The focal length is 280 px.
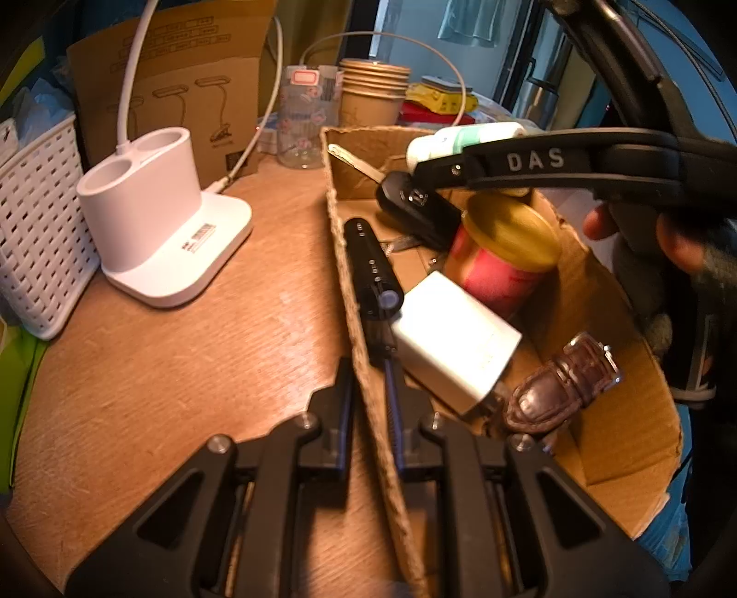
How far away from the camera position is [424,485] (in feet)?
0.336

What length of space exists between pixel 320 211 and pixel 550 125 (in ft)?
2.063

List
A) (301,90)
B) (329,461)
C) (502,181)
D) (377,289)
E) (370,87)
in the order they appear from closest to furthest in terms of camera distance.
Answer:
1. (329,461)
2. (502,181)
3. (377,289)
4. (301,90)
5. (370,87)

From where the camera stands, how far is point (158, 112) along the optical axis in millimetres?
139

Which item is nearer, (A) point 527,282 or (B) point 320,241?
(A) point 527,282

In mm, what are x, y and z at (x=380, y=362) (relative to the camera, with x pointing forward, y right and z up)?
(125, 7, -29)

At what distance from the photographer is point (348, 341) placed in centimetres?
14.4

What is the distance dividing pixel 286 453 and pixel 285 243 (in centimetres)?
14.7

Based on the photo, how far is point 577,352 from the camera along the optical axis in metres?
0.075

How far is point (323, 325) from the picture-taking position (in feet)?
0.487

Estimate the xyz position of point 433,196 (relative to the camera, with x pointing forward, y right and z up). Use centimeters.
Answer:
(18.4, 4.8, 7.0)

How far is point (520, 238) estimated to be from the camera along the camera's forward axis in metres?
0.116

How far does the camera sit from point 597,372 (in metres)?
0.067

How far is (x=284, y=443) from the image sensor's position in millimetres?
67

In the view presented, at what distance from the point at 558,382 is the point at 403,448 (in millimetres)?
52

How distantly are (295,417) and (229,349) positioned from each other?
7.2cm

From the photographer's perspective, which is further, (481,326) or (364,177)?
(364,177)

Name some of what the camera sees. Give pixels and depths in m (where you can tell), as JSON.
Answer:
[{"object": "brown watch strap", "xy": [561, 382], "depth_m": 0.071}, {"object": "white charger", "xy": [452, 340], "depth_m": 0.116}, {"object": "gold-lidded red jar", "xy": [501, 257], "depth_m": 0.113}, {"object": "open cardboard box", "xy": [612, 414]}, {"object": "black flashlight", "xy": [368, 262], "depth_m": 0.130}, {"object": "bottle", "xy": [465, 137], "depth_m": 0.132}]
